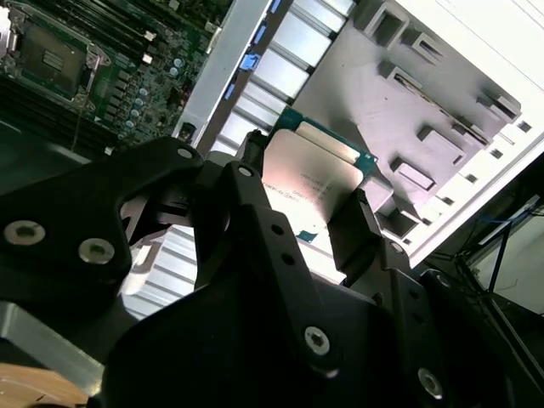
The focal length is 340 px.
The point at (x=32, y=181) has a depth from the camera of 324 mm.
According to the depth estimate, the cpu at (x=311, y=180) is 148 mm from the camera.
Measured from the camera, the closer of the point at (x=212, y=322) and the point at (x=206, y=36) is the point at (x=212, y=322).
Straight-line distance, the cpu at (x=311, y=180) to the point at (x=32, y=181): 306 mm.
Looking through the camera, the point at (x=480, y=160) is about 408 mm away.
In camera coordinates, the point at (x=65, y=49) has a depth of 331 mm.
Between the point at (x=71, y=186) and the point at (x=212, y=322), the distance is 45 mm.
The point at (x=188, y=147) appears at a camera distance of 113 mm.
